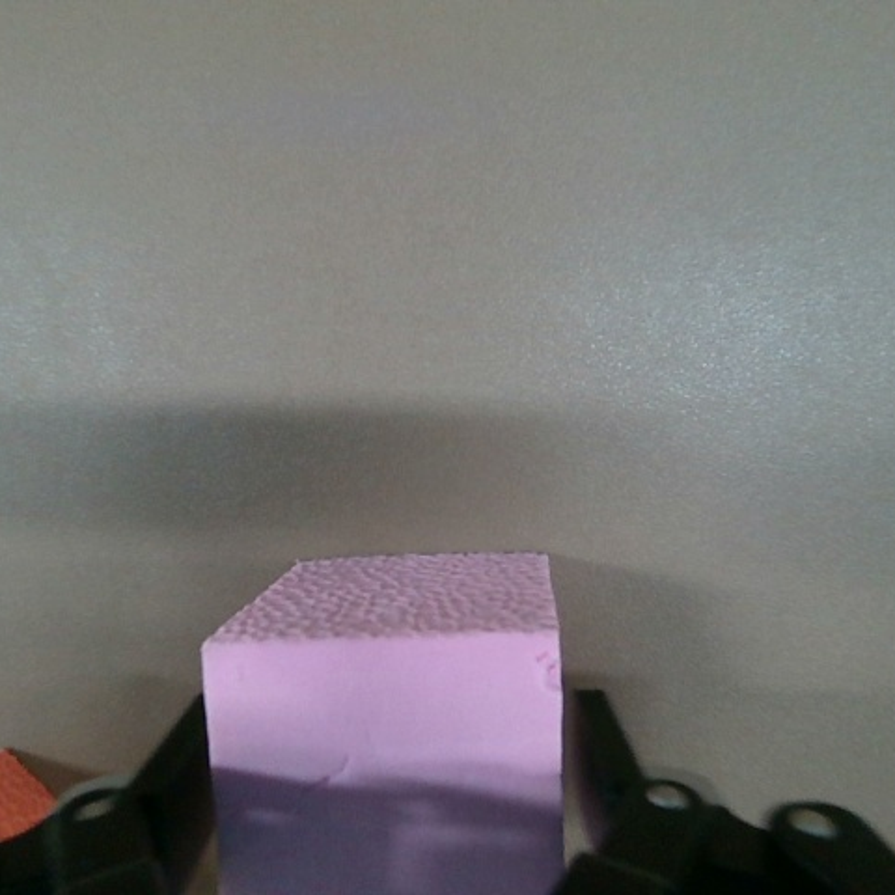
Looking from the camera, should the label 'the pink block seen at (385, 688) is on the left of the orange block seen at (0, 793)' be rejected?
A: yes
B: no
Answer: A
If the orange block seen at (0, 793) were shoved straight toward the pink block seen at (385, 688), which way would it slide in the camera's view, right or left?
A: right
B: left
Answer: A
